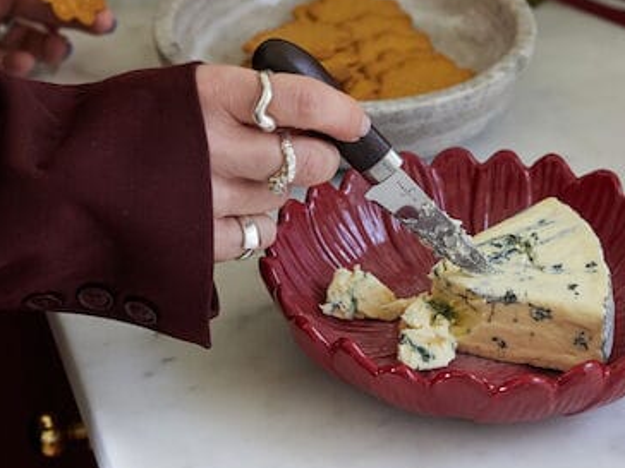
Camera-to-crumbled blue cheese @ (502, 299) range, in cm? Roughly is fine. about 133 cm
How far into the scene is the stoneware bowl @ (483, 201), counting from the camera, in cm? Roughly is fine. about 146 cm
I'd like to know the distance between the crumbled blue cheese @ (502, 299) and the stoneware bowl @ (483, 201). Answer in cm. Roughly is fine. about 13 cm
